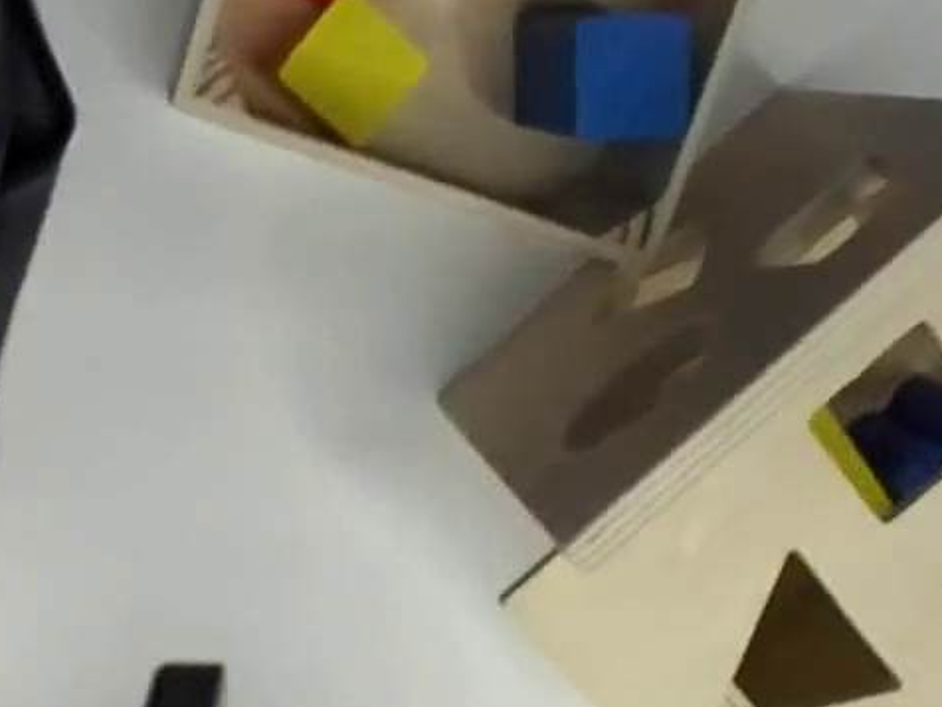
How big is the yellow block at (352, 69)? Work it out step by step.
True size: about 3.1 cm
Endpoints: (314, 113), (393, 24)
Size in pixels = sqrt((393 - 314)^2 + (113 - 24)^2) = 119 px
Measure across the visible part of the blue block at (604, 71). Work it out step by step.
True size: about 3.2 cm
Endpoints: (604, 10), (604, 141)
Size in pixels = 141 - 10 = 131 px
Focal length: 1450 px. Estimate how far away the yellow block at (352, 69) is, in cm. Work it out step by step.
Distance from the camera = focal length * true size / size in pixels = 1450 * 3.1 / 119 = 37.8 cm
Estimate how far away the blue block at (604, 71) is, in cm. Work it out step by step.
Distance from the camera = focal length * true size / size in pixels = 1450 * 3.2 / 131 = 35.4 cm
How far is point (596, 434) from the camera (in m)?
0.353
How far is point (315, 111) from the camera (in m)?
0.393
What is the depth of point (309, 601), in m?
0.471
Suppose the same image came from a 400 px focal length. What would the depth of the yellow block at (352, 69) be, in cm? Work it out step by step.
Distance from the camera = focal length * true size / size in pixels = 400 * 3.1 / 119 = 10.4 cm
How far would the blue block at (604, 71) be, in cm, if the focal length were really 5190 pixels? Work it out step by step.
Distance from the camera = focal length * true size / size in pixels = 5190 * 3.2 / 131 = 126.8 cm
